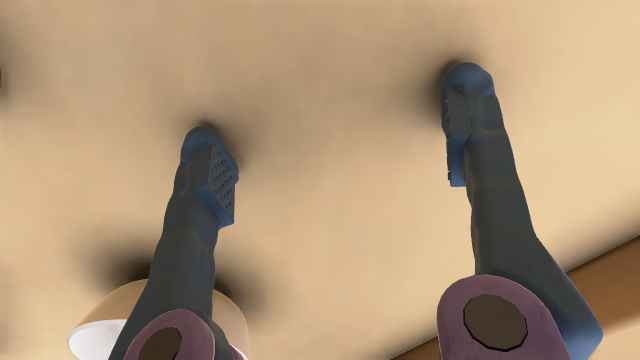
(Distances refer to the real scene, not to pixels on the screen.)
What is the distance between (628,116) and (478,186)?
10.4cm

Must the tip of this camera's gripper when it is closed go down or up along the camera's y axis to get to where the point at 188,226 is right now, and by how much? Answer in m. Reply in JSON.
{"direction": "down", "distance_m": 0.037}

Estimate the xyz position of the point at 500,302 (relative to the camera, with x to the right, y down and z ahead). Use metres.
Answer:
(0.031, 0.021, 0.053)

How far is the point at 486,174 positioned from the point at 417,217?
95 mm

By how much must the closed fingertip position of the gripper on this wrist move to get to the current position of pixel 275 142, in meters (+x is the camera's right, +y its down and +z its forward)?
(-0.024, 0.006, 0.008)

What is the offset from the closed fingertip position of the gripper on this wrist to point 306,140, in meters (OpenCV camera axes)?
(-0.010, 0.005, 0.007)

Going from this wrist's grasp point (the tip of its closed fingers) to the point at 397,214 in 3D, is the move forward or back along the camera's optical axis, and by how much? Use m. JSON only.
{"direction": "forward", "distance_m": 0.037}

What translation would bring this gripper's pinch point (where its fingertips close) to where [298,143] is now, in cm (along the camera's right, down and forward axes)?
(-1.3, 0.6, 0.8)

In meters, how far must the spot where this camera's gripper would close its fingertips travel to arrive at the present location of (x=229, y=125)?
0.04

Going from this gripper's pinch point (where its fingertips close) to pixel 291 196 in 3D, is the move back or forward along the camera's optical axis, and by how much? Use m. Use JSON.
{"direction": "forward", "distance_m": 0.030}

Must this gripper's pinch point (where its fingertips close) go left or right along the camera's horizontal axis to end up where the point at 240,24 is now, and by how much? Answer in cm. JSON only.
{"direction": "left", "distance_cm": 3.1}

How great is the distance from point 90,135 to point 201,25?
0.08 m

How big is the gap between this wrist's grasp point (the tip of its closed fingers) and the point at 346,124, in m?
0.008

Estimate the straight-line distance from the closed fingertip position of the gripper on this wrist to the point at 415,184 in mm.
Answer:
55

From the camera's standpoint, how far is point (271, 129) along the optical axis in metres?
0.14

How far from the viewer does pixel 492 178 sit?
0.256 feet

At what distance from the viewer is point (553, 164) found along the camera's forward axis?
14.5cm

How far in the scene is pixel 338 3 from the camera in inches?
4.12

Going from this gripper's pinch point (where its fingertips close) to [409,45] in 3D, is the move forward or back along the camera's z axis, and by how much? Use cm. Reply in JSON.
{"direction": "back", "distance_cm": 2.1}

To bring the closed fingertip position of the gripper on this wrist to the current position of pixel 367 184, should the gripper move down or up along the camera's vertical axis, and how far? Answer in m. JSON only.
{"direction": "down", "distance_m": 0.025}
